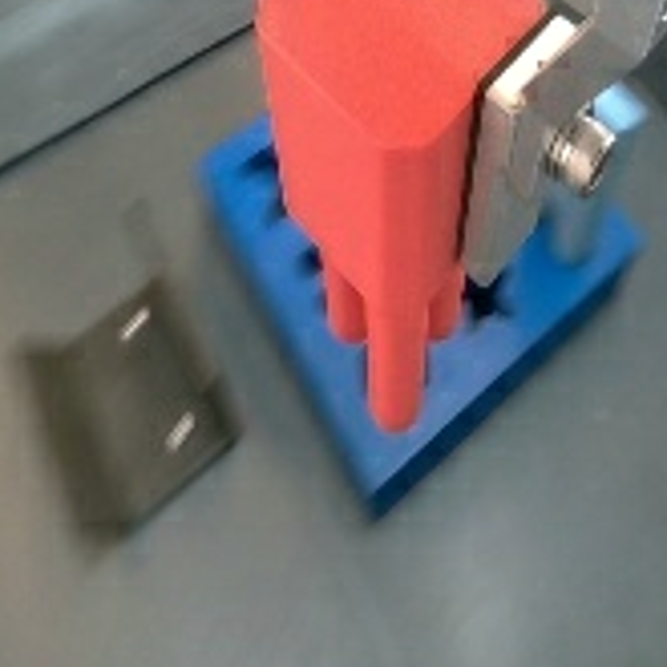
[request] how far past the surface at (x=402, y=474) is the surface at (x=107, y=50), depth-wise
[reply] About 16.3cm
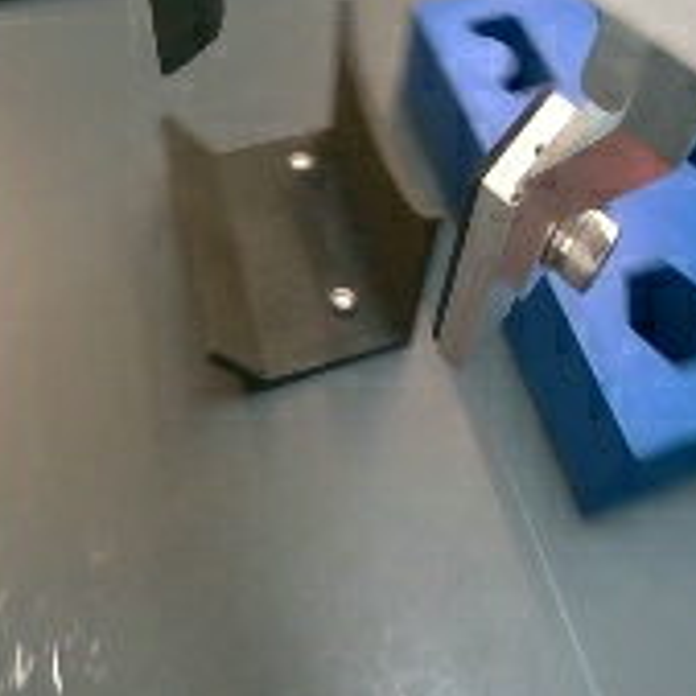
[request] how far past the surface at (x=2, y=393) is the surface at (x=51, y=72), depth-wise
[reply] About 9.5cm
